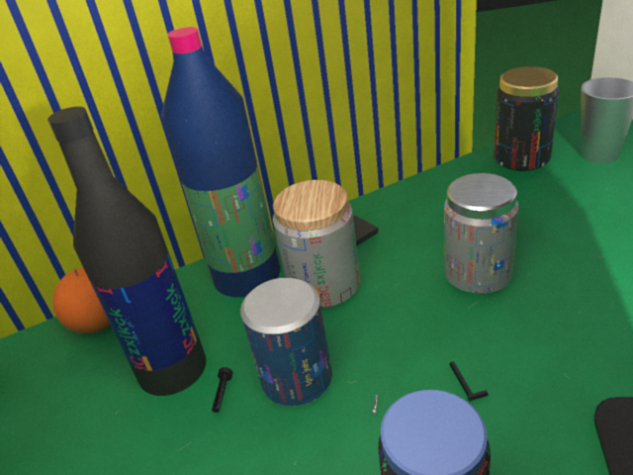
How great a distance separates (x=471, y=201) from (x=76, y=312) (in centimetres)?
45.0

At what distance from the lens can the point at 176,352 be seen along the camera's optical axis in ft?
1.919

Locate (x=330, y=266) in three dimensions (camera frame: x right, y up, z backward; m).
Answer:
(0.016, -0.032, -0.644)

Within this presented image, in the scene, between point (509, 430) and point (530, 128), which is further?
point (530, 128)

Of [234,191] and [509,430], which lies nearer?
[509,430]

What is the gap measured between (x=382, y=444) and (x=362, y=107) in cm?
91.0

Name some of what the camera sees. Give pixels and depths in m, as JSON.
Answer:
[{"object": "jar", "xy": [480, 233], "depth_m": 0.612}]

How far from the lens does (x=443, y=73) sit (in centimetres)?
125.1

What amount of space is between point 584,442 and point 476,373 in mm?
113

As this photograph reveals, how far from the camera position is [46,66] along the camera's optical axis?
90.0 cm

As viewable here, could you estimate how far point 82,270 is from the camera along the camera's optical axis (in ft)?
2.241

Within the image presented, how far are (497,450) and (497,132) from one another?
1.633ft

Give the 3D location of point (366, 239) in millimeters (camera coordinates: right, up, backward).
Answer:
(66, -3, -778)

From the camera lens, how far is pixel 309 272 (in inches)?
25.49

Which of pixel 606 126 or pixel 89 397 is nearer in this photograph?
pixel 89 397

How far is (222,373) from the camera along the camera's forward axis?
0.608 meters

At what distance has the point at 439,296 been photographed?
67.5cm

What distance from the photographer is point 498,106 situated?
832mm
